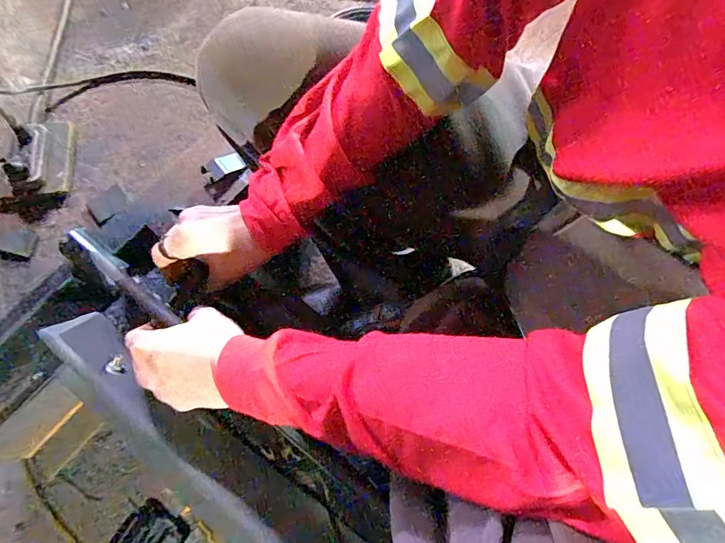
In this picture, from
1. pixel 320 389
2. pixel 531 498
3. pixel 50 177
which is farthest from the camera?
pixel 50 177

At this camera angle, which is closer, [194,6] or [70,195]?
[70,195]

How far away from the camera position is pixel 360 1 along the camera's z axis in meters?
0.995

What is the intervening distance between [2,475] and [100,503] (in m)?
0.148

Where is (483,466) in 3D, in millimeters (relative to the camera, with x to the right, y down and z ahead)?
(64, 104, 246)

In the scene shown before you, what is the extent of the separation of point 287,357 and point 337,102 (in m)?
0.209

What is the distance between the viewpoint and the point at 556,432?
0.234 m

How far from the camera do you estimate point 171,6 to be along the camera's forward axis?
39.57 inches

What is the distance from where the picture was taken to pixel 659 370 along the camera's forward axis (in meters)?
0.203

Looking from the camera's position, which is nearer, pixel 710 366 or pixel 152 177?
pixel 710 366

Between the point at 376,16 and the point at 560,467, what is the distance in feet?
1.096

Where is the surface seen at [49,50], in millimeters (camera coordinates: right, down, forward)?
(-653, -463, 964)

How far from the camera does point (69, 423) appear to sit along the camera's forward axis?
70.1cm

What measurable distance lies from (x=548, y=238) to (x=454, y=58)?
0.166 metres

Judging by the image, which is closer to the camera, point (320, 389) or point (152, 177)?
point (320, 389)

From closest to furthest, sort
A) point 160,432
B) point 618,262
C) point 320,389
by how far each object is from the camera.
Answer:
point 320,389
point 618,262
point 160,432

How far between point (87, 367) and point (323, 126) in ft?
1.005

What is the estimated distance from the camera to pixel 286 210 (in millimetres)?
404

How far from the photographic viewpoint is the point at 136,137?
0.878m

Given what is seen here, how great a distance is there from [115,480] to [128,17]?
3.029ft

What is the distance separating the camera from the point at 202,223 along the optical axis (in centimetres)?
41.0

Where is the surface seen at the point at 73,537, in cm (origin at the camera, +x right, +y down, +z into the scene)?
(-41.3, 38.0, 65.9)

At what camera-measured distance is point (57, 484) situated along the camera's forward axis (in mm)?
678
